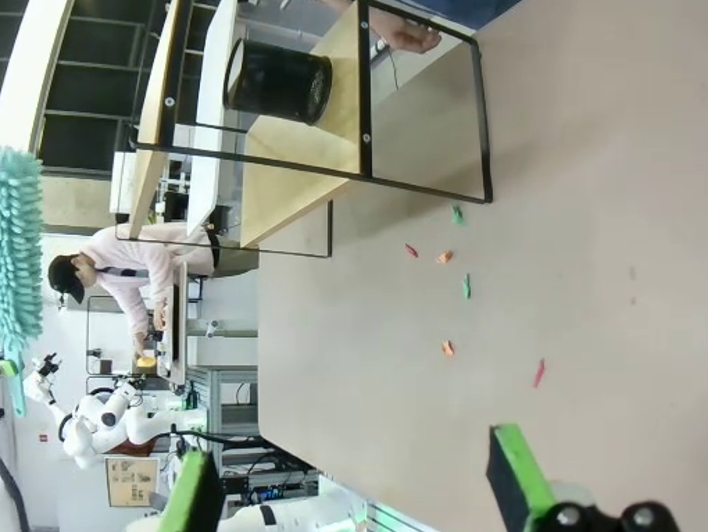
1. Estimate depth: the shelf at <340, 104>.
Somewhere near 1.6ft.
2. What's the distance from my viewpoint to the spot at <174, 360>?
Somewhere near 7.2ft.
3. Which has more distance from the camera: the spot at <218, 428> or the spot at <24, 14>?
Looks like the spot at <24, 14>.
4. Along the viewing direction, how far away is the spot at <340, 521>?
About 3.1ft from the camera.
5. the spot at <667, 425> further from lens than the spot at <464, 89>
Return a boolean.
false
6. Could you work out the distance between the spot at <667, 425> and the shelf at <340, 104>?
1.4ft
